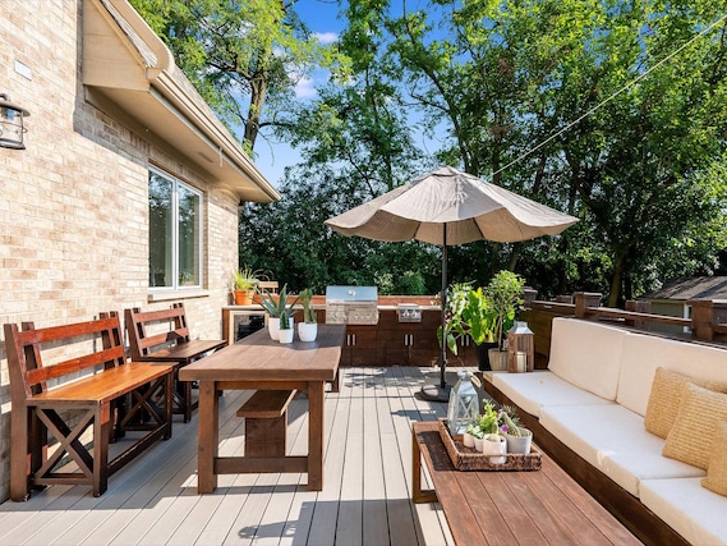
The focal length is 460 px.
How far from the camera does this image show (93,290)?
3.27 meters

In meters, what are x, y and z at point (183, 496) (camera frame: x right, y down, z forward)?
(-0.97, 1.21, 2.53)

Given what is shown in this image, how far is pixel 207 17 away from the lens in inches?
385

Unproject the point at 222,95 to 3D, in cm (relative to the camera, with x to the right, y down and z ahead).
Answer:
(-328, -415, 1093)

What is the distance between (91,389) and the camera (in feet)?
8.75

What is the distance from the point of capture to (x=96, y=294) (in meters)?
3.30

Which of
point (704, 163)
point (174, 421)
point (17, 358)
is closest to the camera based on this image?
point (17, 358)

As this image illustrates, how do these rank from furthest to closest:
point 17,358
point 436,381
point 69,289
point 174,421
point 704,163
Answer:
point 704,163
point 436,381
point 174,421
point 69,289
point 17,358

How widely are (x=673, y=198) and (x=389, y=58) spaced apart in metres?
7.49

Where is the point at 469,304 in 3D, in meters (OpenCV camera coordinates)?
(1.14, 0.34, 4.90)

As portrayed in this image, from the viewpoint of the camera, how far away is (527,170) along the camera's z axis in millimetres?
10404

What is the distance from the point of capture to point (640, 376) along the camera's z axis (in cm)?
261

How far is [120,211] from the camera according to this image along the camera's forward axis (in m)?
3.66

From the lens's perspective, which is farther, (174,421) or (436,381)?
(436,381)

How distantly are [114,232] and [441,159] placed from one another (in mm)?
9025

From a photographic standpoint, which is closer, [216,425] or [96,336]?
[216,425]

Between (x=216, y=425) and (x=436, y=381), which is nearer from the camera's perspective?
(x=216, y=425)

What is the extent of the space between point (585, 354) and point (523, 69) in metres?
8.58

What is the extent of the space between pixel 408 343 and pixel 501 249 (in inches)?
208

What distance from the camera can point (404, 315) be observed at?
6.03 metres

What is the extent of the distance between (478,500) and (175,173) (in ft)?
14.2

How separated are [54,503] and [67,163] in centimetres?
199

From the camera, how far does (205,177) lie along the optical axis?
18.6ft
